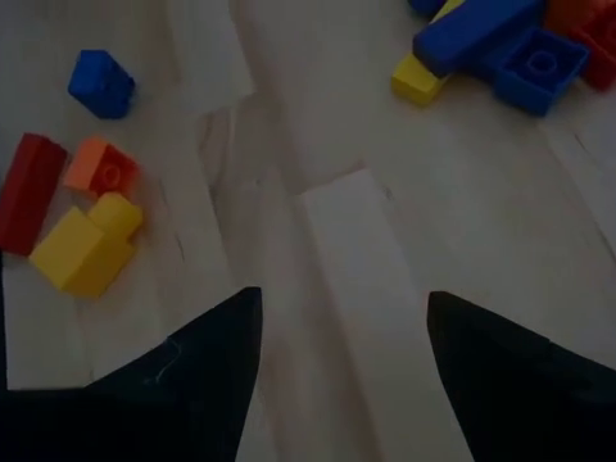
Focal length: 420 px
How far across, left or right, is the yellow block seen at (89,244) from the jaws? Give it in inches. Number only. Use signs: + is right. -5.1
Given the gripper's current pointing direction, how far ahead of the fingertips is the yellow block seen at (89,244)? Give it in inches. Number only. 4.4
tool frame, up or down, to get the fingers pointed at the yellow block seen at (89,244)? down
